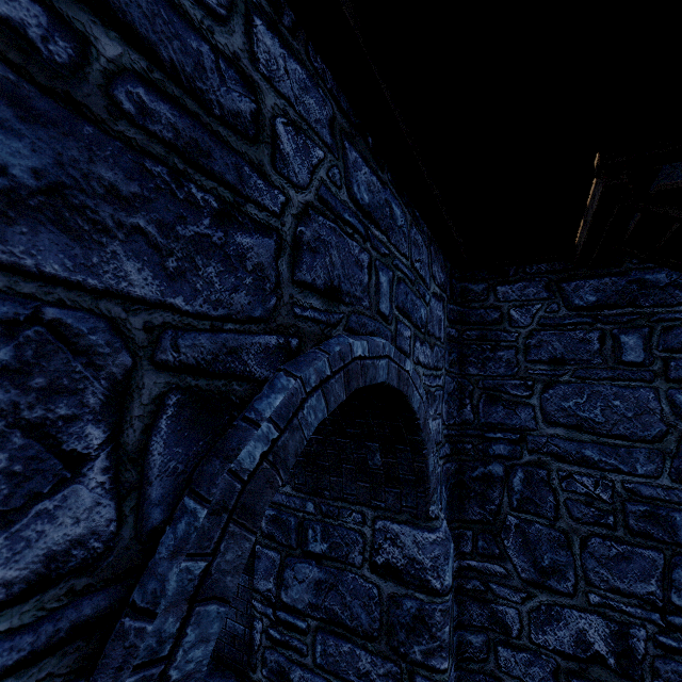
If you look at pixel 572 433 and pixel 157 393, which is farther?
pixel 572 433

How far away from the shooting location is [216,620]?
1.08m

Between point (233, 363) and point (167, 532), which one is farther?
point (233, 363)

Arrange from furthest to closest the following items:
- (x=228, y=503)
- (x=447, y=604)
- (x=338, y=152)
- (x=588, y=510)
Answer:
1. (x=588, y=510)
2. (x=447, y=604)
3. (x=338, y=152)
4. (x=228, y=503)

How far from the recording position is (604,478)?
4023 millimetres

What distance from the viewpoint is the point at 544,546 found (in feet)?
13.8

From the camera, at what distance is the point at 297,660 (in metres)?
3.86

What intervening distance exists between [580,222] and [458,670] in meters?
5.67

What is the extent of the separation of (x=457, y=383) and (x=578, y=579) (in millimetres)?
2615

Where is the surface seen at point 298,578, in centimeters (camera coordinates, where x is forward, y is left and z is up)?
(398, 49, -277)

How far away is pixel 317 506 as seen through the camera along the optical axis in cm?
399

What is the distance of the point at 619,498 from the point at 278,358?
15.1 ft

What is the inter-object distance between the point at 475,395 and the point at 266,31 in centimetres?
450

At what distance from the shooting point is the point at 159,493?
1021mm

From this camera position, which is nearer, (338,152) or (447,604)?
(338,152)

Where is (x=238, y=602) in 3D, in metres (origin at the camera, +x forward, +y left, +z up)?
(4.40, 1.33, -3.37)

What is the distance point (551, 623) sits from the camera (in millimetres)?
4086

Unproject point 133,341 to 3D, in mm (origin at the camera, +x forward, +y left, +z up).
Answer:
(962, 585, -2)

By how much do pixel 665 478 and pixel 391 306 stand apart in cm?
380

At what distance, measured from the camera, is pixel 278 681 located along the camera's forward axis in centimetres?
394

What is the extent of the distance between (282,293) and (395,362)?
126 cm

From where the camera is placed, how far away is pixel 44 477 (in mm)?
781

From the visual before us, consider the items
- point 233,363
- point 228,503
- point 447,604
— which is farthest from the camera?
point 447,604
